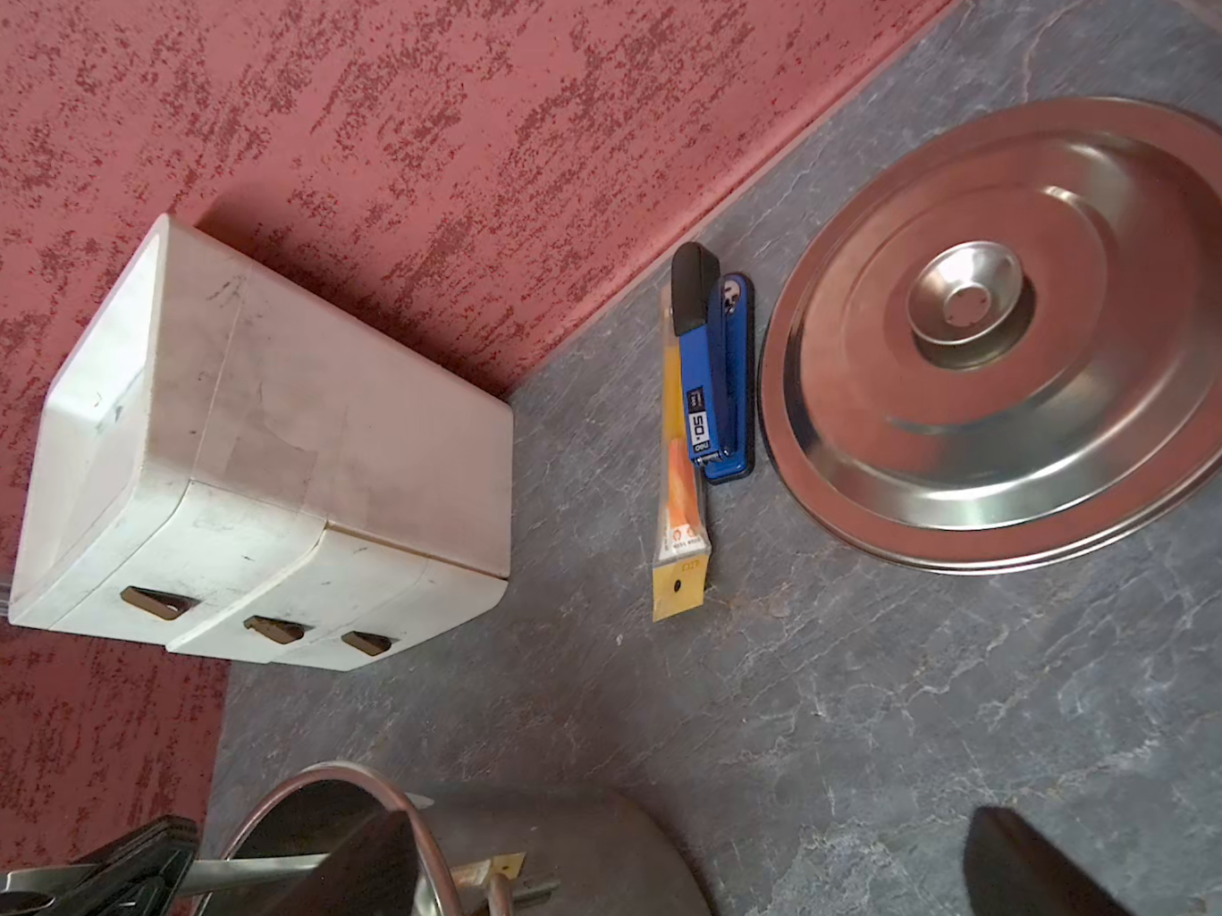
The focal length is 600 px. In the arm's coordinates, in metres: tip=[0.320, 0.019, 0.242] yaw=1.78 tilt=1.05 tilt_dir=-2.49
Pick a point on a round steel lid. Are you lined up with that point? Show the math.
Round steel lid: at (1034, 327)
Where the gripper would land, going straight down: (999, 821)
Gap right in the picture ~ 0.061 m
Gap up in the picture ~ 0.209 m
Picture right, in the arm's axes = (cos(yaw), sin(yaw)) = (cos(1.78), sin(1.78)) = (-0.208, 0.978)
Picture up, in the arm's axes = (-sin(yaw), cos(yaw)) = (-0.978, -0.208)
Move = gap right * picture right + gap up * picture up = 0.061 * (-0.208, 0.978) + 0.209 * (-0.978, -0.208) = (-0.217, 0.016) m
Target = tip + move = (0.320, 0.019) + (-0.217, 0.016) = (0.103, 0.035) m
Distance to move = sqrt((-0.217)**2 + 0.016**2) = 0.218 m
Lined up (within 0.02 m)? 0.218 >= 0.02, so no
